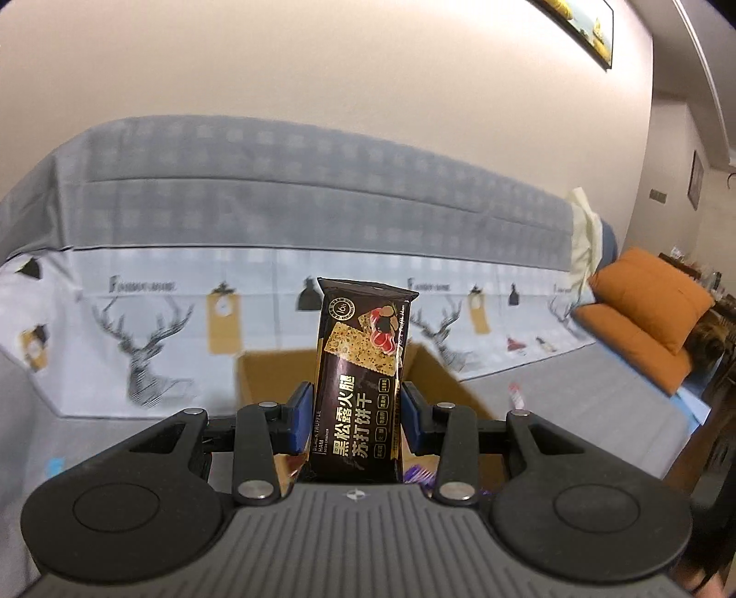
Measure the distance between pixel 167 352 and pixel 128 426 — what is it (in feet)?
0.514

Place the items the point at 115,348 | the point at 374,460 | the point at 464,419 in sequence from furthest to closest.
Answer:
the point at 115,348 → the point at 374,460 → the point at 464,419

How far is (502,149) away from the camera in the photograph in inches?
37.16

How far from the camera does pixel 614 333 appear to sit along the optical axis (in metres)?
0.974

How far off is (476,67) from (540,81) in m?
0.325

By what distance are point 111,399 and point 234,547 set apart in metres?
0.517

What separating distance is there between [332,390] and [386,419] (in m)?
0.025

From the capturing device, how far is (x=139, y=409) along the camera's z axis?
417 millimetres

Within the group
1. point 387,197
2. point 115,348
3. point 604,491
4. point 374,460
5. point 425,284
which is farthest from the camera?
point 425,284

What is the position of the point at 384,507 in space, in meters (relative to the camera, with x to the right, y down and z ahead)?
(0.005, 0.038, 0.057)

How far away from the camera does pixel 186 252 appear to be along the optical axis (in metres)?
0.554

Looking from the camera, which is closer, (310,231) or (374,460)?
(374,460)

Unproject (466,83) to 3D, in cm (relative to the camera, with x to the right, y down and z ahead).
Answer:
(31.3, -65.9, 81.4)

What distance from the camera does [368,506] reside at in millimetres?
57

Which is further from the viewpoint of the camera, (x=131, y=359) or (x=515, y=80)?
(x=515, y=80)

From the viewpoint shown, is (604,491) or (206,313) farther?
(206,313)

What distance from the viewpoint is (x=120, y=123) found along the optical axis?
455mm

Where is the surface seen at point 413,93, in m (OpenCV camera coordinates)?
(0.144, -0.571, 0.774)

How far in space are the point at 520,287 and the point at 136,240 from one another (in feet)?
3.229

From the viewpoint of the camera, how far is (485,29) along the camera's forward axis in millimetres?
756

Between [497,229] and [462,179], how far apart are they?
0.602 ft

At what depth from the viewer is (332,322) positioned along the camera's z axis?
0.492ft

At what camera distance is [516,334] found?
2.934ft
